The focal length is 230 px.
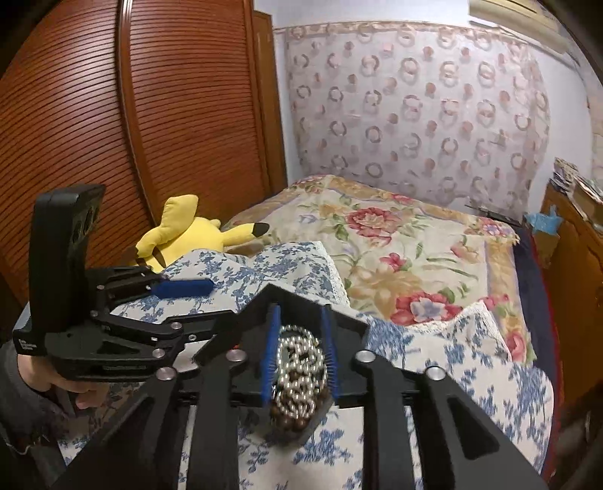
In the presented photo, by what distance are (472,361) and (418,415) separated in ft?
0.74

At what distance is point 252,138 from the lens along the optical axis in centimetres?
113.0

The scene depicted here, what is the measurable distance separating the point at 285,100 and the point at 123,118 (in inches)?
66.82

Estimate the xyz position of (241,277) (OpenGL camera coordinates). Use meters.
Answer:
(-0.097, -0.038, -0.370)

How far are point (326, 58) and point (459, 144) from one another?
51.53 inches

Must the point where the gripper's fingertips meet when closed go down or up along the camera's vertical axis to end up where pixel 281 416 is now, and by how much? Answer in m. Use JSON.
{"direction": "down", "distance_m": 0.107}

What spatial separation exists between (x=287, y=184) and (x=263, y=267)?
1754 millimetres

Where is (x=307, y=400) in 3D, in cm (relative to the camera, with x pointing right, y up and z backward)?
(0.7, -13.5, -18.4)

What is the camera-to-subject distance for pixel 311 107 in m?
1.80

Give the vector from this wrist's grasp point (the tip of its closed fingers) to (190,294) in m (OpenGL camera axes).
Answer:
(-0.103, -0.001, -0.067)

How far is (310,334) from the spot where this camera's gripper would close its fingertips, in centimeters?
14.1

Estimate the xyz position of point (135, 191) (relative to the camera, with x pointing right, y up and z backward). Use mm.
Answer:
(-641, 242, -710)

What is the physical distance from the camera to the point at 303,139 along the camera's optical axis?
2045 mm

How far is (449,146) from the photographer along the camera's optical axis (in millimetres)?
1399

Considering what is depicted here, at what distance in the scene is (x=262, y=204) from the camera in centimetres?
117.6

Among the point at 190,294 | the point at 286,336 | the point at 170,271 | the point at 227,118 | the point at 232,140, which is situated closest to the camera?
the point at 190,294

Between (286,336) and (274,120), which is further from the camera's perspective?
(274,120)

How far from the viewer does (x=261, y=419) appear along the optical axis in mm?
191

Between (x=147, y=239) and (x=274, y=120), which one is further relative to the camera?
(x=274, y=120)

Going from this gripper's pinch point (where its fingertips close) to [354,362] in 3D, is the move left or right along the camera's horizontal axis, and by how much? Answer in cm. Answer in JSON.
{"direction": "right", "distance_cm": 1.9}

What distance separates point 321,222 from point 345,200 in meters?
0.27

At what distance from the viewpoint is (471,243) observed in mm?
832

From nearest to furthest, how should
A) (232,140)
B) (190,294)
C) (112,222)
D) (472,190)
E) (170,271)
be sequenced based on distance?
1. (190,294)
2. (170,271)
3. (112,222)
4. (232,140)
5. (472,190)

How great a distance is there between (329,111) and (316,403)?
6.937 feet

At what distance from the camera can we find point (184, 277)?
38.7 centimetres

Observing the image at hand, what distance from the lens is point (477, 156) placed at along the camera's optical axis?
1293 millimetres

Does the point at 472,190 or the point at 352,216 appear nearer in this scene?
the point at 352,216
